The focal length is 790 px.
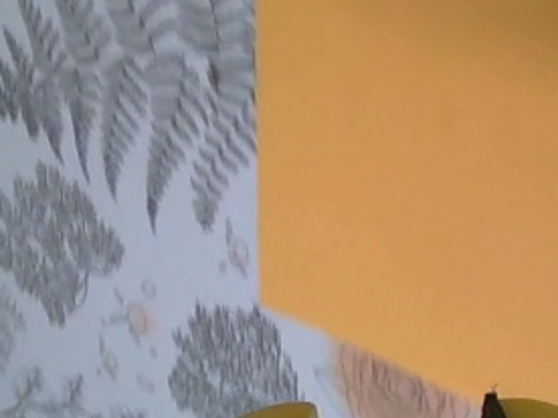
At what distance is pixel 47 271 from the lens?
0.949 ft

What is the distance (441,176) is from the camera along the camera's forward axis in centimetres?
17.1

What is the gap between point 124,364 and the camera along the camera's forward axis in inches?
10.79

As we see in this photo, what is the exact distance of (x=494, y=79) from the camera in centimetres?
15.5

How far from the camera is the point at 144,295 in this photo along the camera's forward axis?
25.6 cm

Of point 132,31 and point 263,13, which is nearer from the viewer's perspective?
point 263,13

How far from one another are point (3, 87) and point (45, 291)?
0.238 ft

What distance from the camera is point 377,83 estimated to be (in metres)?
0.175

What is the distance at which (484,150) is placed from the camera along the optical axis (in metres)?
0.162

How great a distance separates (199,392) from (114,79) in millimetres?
98

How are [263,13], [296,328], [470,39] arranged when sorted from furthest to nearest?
1. [296,328]
2. [263,13]
3. [470,39]

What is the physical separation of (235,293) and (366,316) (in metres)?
0.045

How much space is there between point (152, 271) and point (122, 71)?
0.061 m

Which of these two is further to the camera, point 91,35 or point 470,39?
point 91,35

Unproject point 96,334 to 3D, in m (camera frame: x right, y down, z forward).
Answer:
(-0.060, 0.041, 0.280)

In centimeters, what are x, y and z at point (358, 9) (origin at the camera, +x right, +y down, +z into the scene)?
(1.8, -4.4, 17.2)

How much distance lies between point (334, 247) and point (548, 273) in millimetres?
57

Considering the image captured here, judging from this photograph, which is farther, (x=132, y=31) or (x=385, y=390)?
(x=132, y=31)

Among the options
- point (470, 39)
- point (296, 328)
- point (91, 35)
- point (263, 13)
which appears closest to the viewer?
point (470, 39)

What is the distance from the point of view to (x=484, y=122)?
0.524 feet

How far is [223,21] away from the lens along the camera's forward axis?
201 millimetres

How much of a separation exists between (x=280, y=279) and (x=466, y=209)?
63mm

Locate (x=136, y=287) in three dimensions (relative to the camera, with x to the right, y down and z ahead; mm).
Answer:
(-43, 24, 258)
